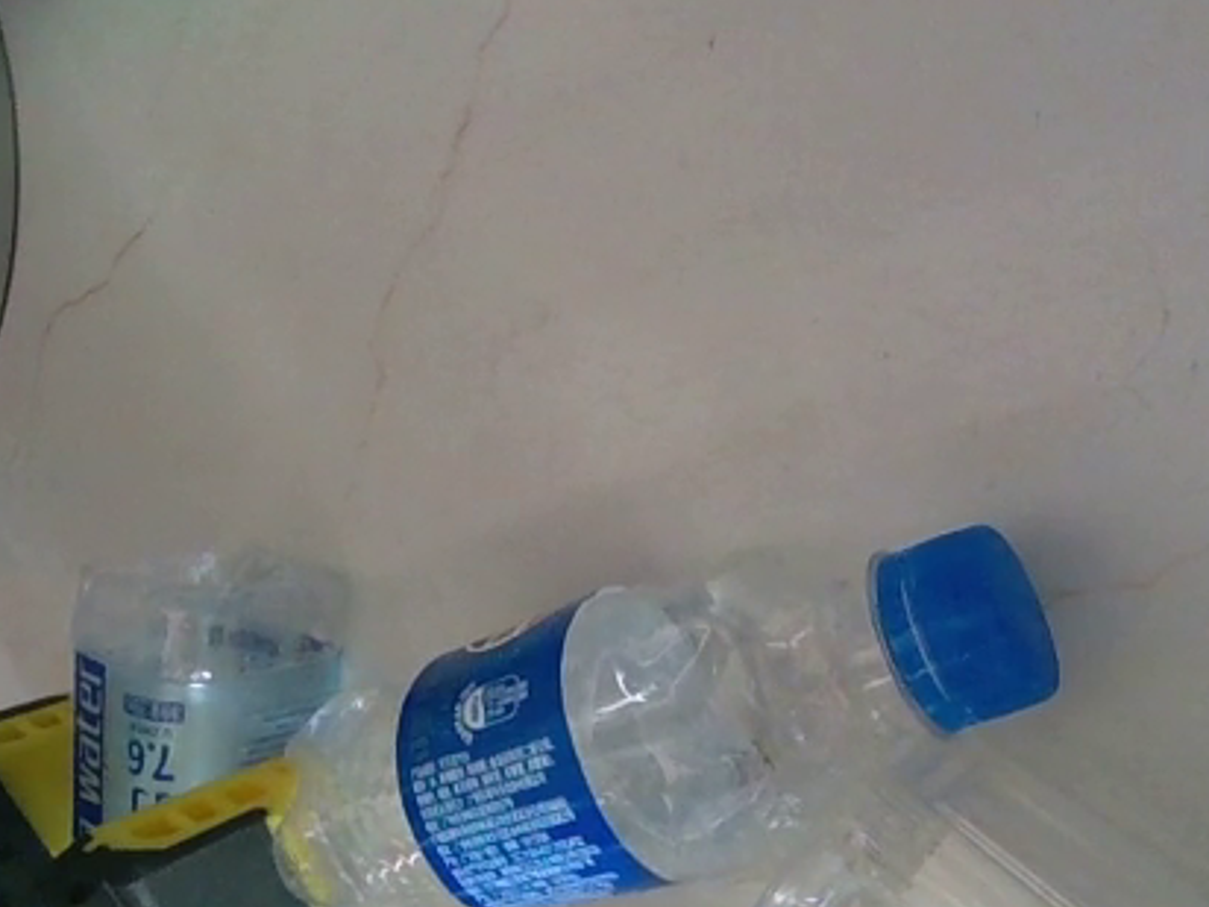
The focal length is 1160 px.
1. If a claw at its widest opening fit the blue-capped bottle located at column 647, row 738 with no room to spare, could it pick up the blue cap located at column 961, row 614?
Yes
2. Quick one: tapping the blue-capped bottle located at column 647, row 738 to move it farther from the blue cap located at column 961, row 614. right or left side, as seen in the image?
Right
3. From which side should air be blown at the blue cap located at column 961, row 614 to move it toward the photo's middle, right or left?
Right
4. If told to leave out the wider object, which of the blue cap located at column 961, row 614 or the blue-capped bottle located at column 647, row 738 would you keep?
The blue cap
